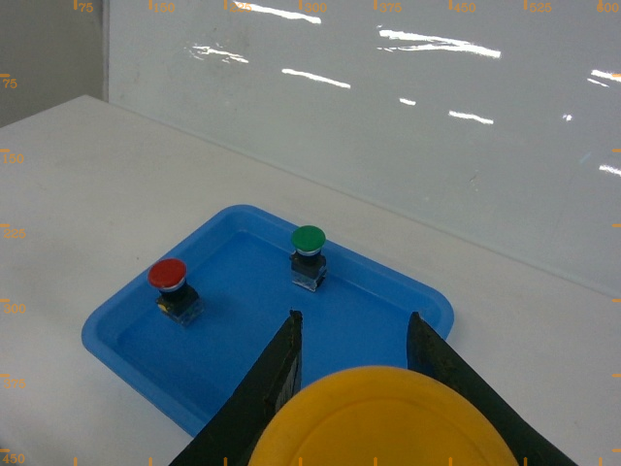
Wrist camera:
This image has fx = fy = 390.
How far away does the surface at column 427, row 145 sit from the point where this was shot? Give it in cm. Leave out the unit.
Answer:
53.6
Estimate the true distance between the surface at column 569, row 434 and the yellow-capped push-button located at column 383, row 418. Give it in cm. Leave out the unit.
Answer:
39.6
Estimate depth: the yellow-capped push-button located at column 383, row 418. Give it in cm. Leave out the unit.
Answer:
6.2
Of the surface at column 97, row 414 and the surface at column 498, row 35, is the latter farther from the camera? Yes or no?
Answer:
Yes.
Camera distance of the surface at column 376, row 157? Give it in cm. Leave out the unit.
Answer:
57.8
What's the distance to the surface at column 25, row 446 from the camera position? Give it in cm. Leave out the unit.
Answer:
34.7
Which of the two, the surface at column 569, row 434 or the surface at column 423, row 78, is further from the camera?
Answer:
surface at column 423, row 78
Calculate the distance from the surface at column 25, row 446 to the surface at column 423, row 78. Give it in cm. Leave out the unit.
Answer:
59.2
